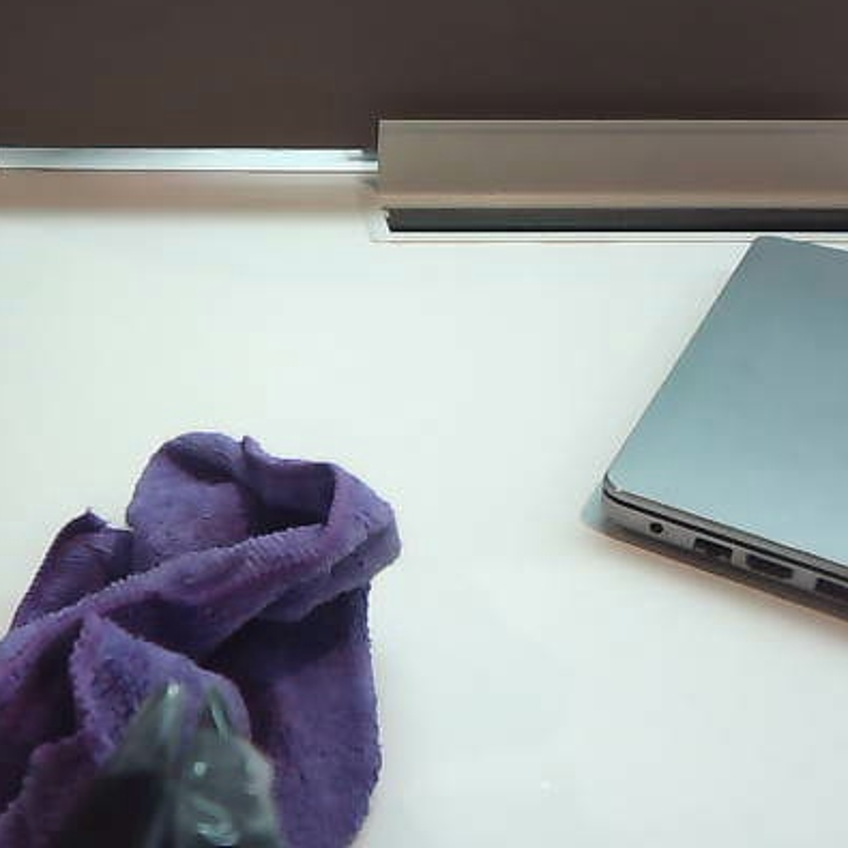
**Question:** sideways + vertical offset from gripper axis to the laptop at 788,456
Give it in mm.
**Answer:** Right by 213 mm; down by 158 mm.

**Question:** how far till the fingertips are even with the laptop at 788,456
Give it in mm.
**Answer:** 264 mm.

